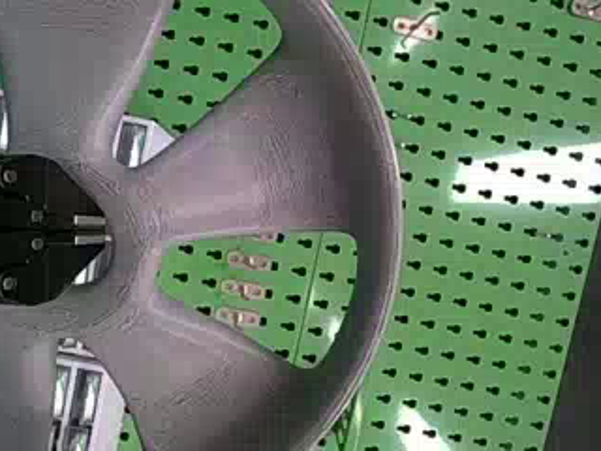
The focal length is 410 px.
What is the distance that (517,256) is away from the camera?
0.759m

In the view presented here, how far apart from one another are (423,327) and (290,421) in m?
0.602

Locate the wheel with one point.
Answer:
(141, 213)

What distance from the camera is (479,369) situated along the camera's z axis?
0.761m

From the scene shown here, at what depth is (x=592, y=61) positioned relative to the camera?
75.5 cm

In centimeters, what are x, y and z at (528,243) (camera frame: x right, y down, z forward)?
(40.7, 3.2, 76.0)

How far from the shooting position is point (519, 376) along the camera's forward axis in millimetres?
772

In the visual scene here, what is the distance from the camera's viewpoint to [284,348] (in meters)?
0.711

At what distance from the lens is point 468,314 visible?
2.469 feet

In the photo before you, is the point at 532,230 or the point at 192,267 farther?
the point at 532,230

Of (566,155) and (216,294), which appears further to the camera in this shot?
(566,155)

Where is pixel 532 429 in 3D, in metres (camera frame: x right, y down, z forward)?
(0.427, 0.378, 0.781)

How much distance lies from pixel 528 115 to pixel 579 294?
0.337 meters

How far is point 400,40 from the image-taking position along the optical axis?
0.709m

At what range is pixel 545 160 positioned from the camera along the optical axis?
0.755 meters

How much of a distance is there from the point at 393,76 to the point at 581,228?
1.438ft

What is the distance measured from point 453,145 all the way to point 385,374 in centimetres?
42.3

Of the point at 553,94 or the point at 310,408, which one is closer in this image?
the point at 310,408
